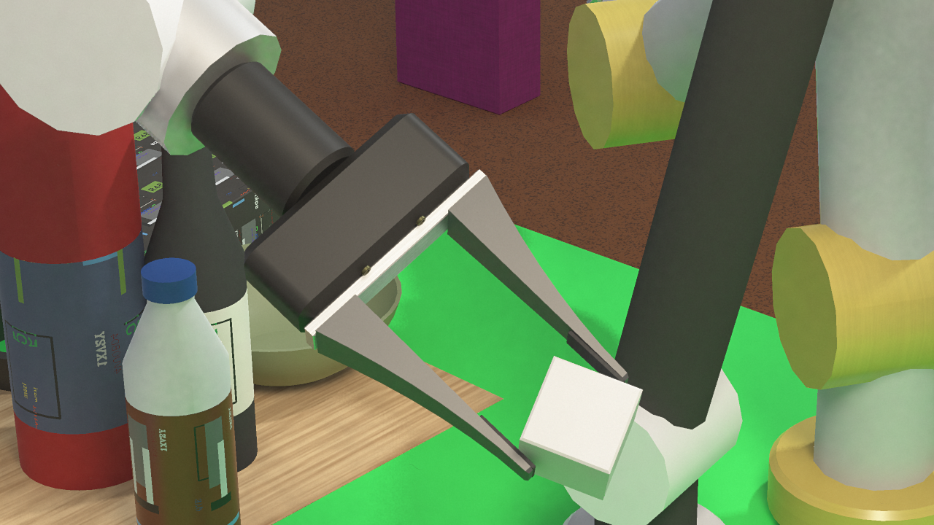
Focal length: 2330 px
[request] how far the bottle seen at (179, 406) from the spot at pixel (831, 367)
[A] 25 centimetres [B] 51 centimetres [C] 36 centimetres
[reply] [C]
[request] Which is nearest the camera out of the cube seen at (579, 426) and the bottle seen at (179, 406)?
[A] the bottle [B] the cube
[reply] [B]
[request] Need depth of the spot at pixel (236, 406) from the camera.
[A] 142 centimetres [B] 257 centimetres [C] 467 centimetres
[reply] [A]
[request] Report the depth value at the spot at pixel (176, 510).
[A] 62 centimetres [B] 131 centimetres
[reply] [B]
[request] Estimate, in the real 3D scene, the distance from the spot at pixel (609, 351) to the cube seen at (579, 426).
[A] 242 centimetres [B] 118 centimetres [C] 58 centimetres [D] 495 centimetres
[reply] [C]
